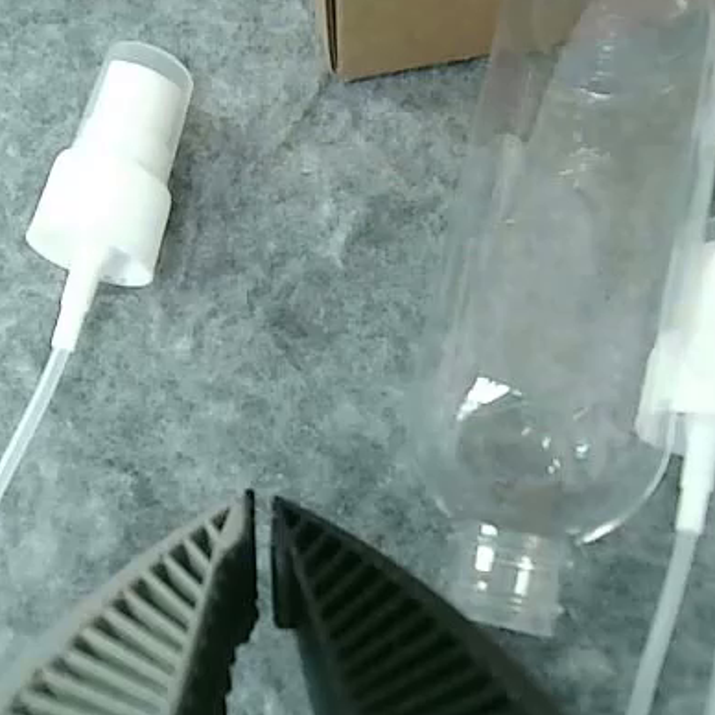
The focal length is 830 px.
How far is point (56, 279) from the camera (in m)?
0.161
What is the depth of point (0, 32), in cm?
17.8
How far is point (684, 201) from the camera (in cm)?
13.5
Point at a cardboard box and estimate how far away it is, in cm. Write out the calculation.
Location: (384, 26)
Edge pixels: (319, 29), (492, 29)
Span in the image = 492 - 319 = 173 px
Physical span ~ 3.3 cm
Depth = focal length * physical span / span in the image = 830 * 3.3 / 173 = 15.8 cm
